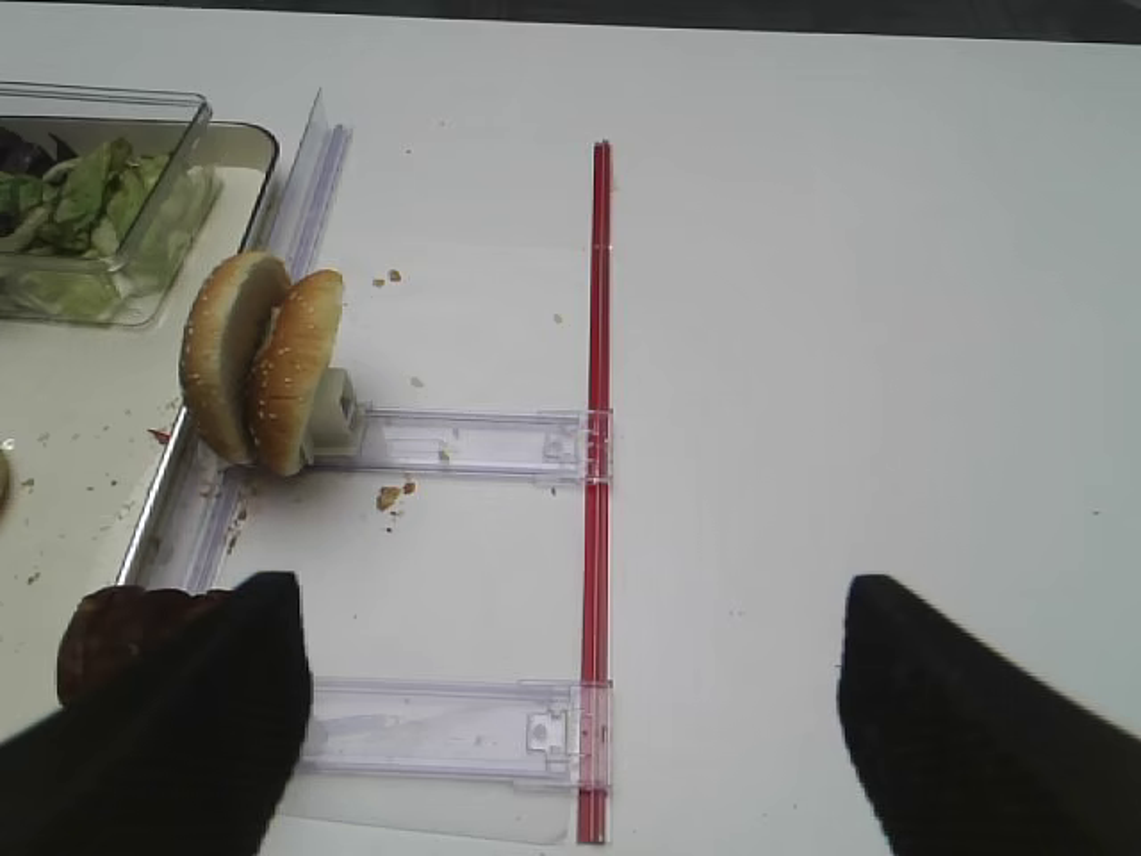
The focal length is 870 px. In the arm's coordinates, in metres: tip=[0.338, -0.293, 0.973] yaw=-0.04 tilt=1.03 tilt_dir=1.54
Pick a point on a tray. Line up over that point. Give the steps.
Tray: at (157, 494)
Where the gripper would land: below the picture
Gap right in the picture ≈ -0.176 m
Gap up in the picture ≈ 0.147 m
Picture right, in the arm's axes = (cos(yaw), sin(yaw)) = (cos(-0.04), sin(-0.04)) = (0.999, -0.040)
Picture up, in the arm's axes = (-sin(yaw), cos(yaw)) = (0.040, 0.999)
Move = gap right * picture right + gap up * picture up = -0.176 * (0.999, -0.040) + 0.147 * (0.040, 0.999) = (-0.170, 0.154) m
Target = tip + move = (0.338, -0.293) + (-0.170, 0.154) = (0.168, -0.139) m
Distance to move = sqrt((-0.170)^2 + 0.154^2) = 0.229 m
Already lined up (within 0.02 m)? 0.229 >= 0.02, so no
